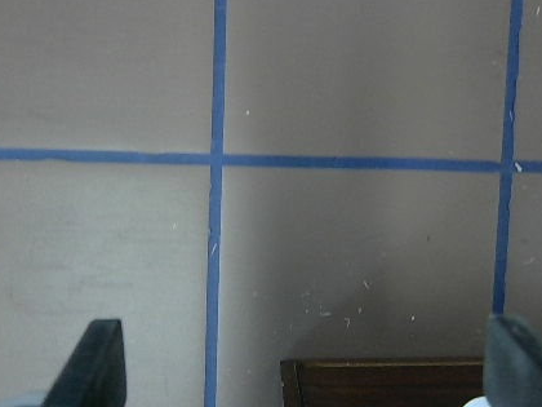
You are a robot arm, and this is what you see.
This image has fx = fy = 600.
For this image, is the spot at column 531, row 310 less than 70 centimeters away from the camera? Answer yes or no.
yes

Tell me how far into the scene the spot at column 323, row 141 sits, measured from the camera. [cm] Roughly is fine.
49 centimeters

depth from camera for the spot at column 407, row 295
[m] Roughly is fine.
0.51 meters

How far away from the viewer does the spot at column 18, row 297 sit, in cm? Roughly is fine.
50 centimeters

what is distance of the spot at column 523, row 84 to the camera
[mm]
491 millimeters

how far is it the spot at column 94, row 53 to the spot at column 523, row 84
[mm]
348 millimeters

